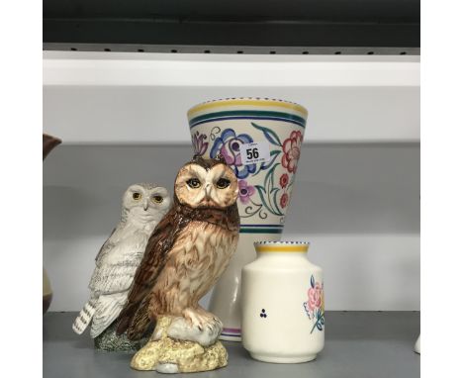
- the small cream vase at x=283, y=304 measured length (centimeters): 9.9
- the tall ceramic vase at x=257, y=175 measured length (centimeters): 22.3
- the white snowy owl figurine at x=122, y=256 measured length (centimeters): 14.5
- the brown owl figurine at x=185, y=271 measured length (centimeters): 17.8
- the small cream vase at x=283, y=304 grip opening (centimeters): 6.7
